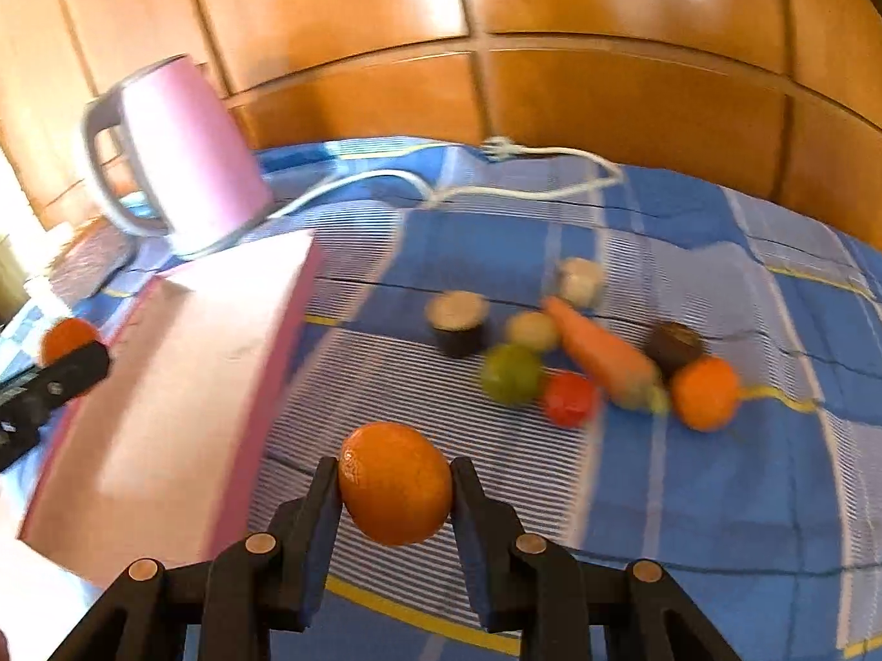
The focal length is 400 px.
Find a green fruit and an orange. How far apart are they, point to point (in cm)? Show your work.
Green fruit: pixel (511, 369), depth ≈ 19.4 cm
Orange: pixel (393, 477), depth ≈ 10.3 cm
Gap across the image ≈ 6.5 cm
Depth gap = 19.4 - 10.3 = 9.1 cm
Straight-line distance = sqrt(gap across the image^2 + depth gap^2) = sqrt(6.5^2 + 9.1^2) = 11.2 cm
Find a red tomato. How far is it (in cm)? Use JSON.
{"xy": [569, 396], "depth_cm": 18.1}
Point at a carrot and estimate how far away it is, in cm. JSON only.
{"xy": [615, 364], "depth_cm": 18.2}
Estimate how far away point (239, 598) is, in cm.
6.1
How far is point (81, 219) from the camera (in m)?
0.888
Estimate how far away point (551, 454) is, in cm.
18.1
